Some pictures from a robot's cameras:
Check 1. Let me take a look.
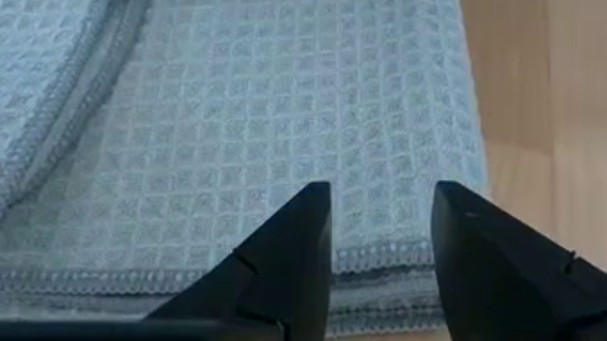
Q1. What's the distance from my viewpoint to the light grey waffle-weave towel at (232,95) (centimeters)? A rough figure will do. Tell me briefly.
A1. Looks like 18 cm.

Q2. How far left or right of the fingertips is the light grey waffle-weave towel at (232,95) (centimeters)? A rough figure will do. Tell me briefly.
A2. Roughly 4 cm left.

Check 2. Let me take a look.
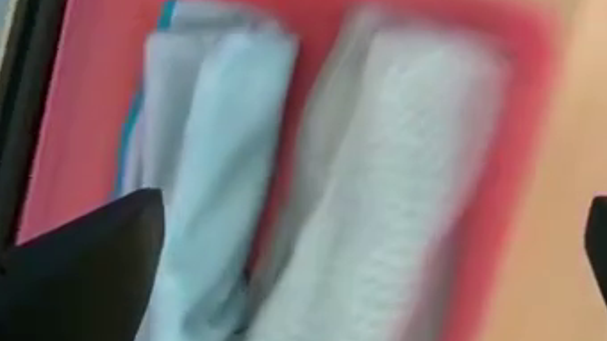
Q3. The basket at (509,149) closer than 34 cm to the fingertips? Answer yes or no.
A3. Yes

